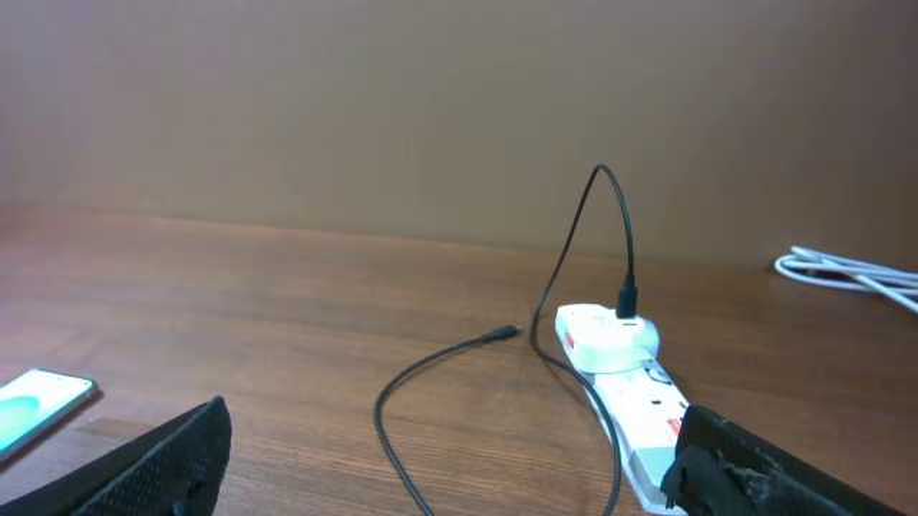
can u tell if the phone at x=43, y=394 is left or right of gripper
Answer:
left
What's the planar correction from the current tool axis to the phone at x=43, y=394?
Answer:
left: 312 mm and down: 169 mm
